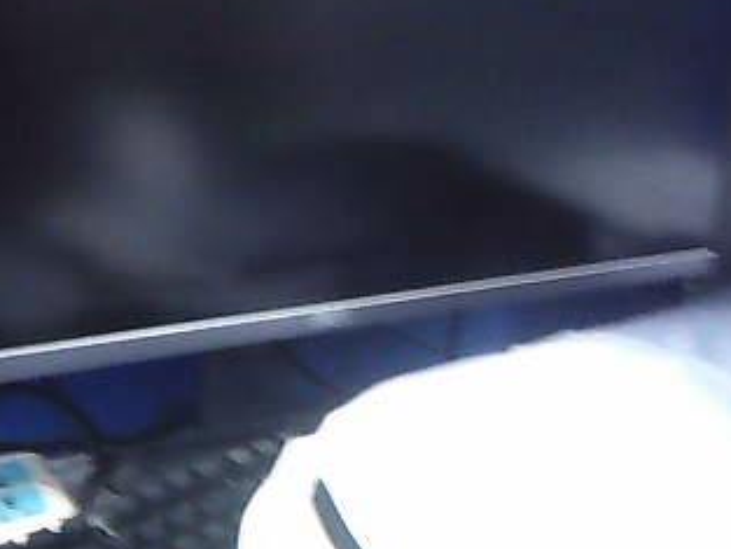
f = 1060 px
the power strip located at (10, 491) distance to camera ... 60.3 centimeters.
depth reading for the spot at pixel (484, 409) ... 46.8 centimeters.
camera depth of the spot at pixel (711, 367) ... 48.4 centimeters.
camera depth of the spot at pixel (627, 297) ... 75.4 centimeters.
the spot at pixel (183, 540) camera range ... 54.9 centimeters.
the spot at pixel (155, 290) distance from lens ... 54.4 centimeters.
